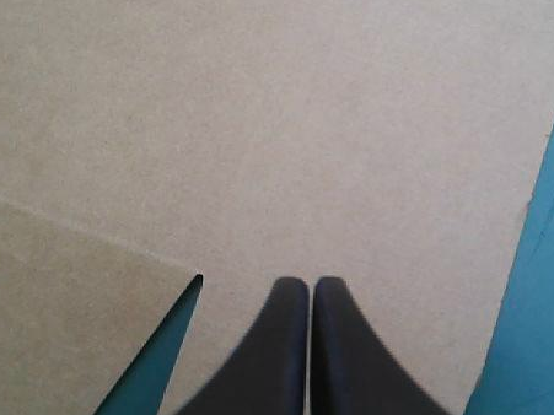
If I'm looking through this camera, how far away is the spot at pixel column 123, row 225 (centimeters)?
22.9
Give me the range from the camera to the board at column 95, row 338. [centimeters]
22.6
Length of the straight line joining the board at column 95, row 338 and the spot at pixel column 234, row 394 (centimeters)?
15.9
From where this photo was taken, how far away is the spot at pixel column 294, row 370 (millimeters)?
87
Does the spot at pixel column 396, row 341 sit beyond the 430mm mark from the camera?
no
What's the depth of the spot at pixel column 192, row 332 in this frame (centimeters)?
22.1
